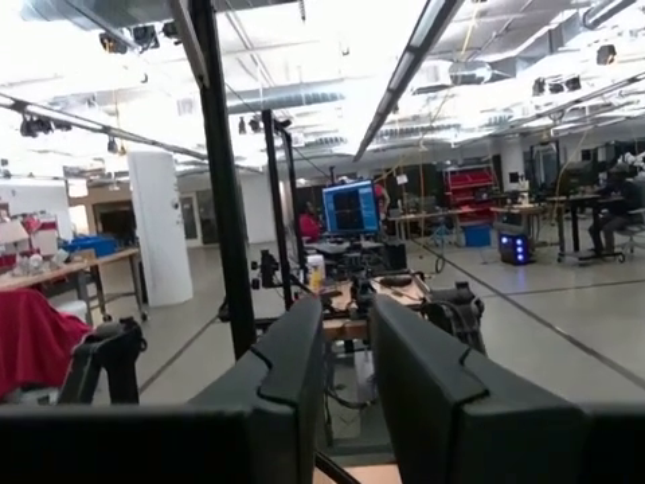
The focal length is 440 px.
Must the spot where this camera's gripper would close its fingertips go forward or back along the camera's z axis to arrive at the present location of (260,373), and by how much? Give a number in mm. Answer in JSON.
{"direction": "back", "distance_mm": 44}

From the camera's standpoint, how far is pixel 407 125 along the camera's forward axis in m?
5.96

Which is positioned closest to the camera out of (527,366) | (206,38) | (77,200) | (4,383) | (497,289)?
(206,38)

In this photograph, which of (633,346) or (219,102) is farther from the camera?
(633,346)

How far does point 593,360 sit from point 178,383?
3.16 metres

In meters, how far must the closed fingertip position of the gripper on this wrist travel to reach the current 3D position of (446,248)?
6.89

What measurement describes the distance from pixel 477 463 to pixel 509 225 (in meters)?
6.86

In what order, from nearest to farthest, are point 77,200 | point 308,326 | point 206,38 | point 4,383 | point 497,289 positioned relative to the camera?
point 308,326 < point 206,38 < point 4,383 < point 497,289 < point 77,200

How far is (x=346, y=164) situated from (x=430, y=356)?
6.13 meters

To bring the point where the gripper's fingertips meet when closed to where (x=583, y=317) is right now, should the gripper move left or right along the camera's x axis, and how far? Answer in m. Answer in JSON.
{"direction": "right", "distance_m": 2.367}

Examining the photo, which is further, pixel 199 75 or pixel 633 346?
pixel 633 346

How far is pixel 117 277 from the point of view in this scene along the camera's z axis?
5895mm

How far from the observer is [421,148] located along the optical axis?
19.997 ft

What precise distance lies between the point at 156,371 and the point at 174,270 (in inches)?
81.58

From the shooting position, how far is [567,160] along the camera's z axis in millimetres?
5908

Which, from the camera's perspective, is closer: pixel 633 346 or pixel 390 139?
pixel 633 346

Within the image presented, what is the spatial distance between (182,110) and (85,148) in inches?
59.53

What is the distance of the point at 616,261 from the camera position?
18.703ft

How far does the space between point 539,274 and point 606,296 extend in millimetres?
1062

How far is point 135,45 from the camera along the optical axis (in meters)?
3.42

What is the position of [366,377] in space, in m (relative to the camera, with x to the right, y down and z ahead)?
(0.285, 0.886, 2.875)

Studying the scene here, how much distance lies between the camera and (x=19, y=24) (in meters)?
2.86

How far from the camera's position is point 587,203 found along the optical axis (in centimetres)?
582.4

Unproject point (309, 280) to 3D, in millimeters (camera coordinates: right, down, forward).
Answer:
(-86, 249, 2847)

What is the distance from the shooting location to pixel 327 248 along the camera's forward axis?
10.801 ft

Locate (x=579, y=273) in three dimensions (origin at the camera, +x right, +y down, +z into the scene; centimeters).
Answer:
(313.5, 38.4, 536.9)

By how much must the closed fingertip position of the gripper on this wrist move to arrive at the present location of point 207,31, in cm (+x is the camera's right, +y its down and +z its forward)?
(-19.3, -35.7, 58.1)
